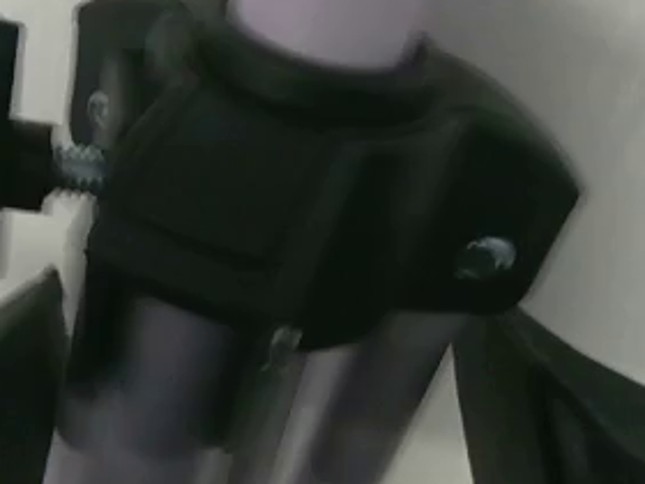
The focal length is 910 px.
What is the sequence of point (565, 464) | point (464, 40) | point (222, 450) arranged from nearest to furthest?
point (565, 464)
point (222, 450)
point (464, 40)

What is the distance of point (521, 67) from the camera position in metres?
0.13

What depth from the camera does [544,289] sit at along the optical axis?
149 mm

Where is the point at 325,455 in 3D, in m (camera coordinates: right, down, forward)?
(0.000, 0.031, 0.137)

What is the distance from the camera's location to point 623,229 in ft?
0.46

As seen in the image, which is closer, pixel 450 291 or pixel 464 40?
pixel 450 291

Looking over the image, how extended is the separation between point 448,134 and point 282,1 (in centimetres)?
2.2

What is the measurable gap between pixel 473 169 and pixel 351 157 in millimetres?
14

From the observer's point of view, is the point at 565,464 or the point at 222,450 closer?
the point at 565,464

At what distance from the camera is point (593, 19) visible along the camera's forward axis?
12.5 cm

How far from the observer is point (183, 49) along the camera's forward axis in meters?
0.09

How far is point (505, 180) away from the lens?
0.10m

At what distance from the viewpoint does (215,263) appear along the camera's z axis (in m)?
0.09

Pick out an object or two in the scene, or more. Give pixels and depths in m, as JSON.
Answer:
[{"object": "hub", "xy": [293, 190], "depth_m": 0.091}]

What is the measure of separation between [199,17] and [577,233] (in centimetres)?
7.4

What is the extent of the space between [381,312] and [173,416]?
27 millimetres

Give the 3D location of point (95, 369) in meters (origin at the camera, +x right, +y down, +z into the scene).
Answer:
(-0.026, 0.015, 0.105)

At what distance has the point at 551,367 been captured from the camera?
0.339 feet
